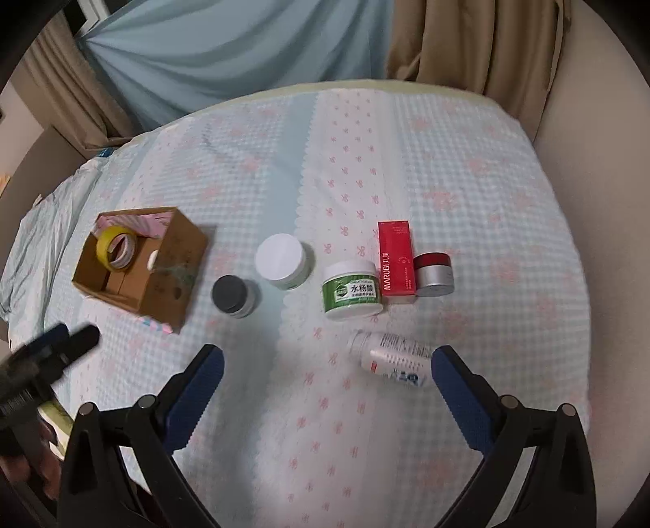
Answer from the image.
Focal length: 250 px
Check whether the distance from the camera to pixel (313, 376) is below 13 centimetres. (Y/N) N.
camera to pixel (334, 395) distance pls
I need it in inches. 11.3 inches.
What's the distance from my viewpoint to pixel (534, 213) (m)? 0.325 metres.
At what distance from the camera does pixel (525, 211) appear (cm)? 32.9 centimetres.
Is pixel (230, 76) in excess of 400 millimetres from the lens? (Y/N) Y.
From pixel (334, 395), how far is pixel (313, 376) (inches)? 1.4 inches.
